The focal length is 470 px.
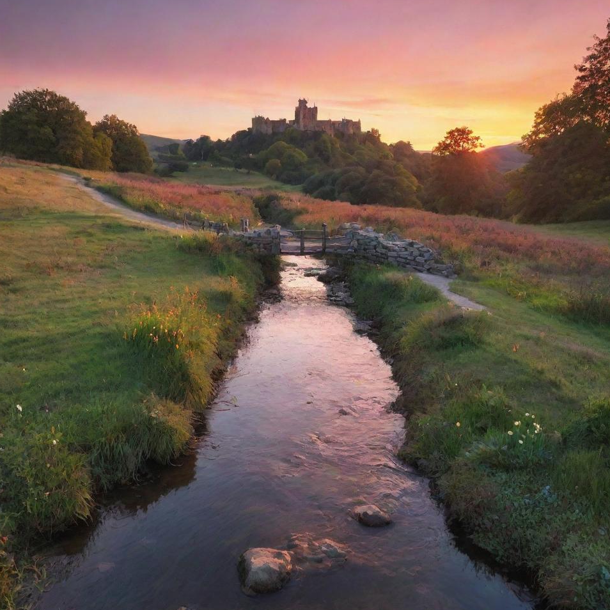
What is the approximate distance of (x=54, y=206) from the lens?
103 ft

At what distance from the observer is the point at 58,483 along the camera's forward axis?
24.8ft

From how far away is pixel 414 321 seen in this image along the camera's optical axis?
15.6 m

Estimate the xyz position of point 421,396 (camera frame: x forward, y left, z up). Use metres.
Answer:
(11.61, -2.86, -2.26)

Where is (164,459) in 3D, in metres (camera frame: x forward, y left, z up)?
(9.40, 2.82, -3.10)

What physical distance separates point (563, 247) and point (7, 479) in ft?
95.6

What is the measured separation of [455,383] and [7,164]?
175ft

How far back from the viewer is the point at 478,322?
14067 mm

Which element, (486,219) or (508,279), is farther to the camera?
(486,219)

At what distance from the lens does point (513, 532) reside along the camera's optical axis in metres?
7.26

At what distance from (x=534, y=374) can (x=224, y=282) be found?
12787mm

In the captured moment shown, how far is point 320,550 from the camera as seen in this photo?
7.15 meters

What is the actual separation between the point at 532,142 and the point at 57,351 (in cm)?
5526

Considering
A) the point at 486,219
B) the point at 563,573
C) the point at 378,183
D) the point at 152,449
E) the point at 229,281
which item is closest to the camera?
the point at 563,573

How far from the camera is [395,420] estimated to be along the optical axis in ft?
36.9

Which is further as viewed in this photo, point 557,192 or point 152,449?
point 557,192

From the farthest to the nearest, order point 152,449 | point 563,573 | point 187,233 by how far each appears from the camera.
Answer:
point 187,233 > point 152,449 > point 563,573

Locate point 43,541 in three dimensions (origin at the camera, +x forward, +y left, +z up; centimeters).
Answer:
(722, 405, -367)

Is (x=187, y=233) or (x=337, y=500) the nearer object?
(x=337, y=500)

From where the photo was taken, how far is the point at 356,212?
40337 mm

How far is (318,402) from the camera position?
38.9ft

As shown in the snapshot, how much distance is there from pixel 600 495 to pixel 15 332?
13.4m

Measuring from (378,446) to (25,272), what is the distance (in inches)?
598
